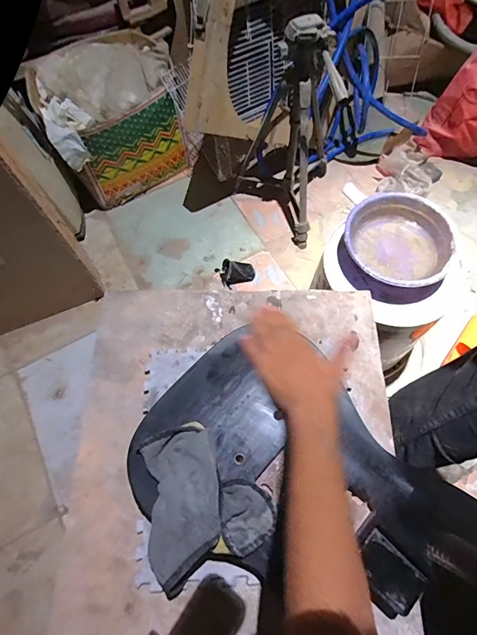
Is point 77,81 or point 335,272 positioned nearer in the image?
point 335,272

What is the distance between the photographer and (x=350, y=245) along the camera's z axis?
66.9 centimetres

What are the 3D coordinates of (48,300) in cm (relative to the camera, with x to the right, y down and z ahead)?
(-51.9, -4.7, 100.5)

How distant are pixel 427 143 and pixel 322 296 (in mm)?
980

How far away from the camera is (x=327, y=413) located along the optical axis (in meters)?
0.424

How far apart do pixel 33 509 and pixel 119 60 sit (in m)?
1.215

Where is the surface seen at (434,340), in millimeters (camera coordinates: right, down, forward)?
(566, 68, 1062)

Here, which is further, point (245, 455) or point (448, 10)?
point (448, 10)

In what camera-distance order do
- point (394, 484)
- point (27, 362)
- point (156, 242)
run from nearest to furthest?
point (394, 484)
point (27, 362)
point (156, 242)

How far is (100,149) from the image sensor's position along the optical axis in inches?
39.69

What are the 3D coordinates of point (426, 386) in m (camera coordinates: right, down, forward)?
(0.279, 0.102, 0.547)

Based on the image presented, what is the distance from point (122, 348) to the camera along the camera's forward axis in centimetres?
58.2

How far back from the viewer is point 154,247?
1.149 meters

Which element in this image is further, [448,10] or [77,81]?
[448,10]

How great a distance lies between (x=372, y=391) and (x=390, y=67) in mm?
1297

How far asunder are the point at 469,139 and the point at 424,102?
0.303m

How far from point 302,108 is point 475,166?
74.7cm

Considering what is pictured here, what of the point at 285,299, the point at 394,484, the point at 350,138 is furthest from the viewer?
the point at 350,138

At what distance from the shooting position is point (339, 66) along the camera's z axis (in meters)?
1.062

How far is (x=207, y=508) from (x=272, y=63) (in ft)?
3.597

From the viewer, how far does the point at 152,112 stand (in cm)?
102.4

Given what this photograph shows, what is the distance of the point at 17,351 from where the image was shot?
40.04 inches

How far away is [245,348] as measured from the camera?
0.515 metres
